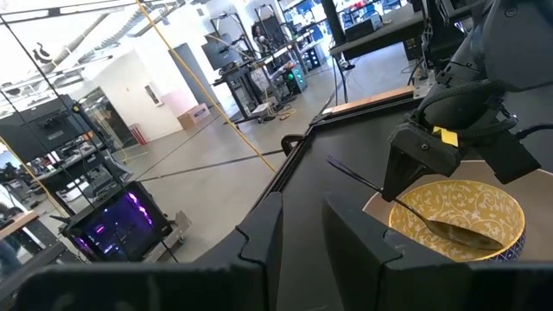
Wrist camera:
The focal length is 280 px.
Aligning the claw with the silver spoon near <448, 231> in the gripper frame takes 0.176 m right and 0.126 m down.
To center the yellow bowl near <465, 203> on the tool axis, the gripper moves 0.199 m right and 0.099 m down.
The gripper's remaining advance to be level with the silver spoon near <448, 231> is 0.164 m.
